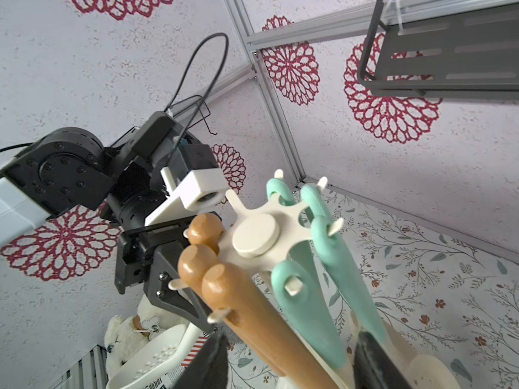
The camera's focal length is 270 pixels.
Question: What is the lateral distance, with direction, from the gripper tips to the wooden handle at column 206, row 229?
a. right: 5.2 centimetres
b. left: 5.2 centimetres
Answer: b. left: 5.2 centimetres

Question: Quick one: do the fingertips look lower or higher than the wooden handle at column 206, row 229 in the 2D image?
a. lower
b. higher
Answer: a. lower

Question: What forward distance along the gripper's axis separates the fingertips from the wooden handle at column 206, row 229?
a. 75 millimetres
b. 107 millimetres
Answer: a. 75 millimetres

